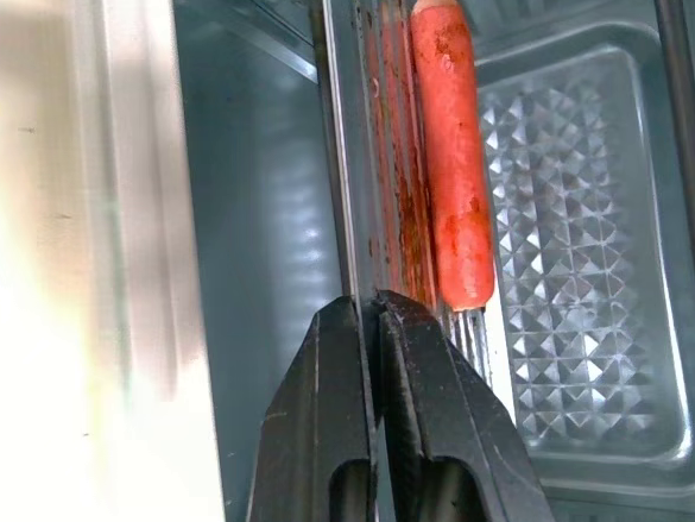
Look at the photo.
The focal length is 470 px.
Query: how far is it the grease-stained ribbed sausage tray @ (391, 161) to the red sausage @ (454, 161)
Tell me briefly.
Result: About 2.7 cm.
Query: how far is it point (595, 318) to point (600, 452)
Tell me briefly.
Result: About 7.3 cm.
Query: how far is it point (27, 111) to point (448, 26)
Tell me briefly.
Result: About 12.8 cm.
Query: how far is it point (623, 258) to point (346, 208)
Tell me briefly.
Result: About 22.3 cm.
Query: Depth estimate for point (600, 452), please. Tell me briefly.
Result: About 25.5 cm.
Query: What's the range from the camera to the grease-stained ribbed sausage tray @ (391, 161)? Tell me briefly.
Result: Depth: 11.5 cm.
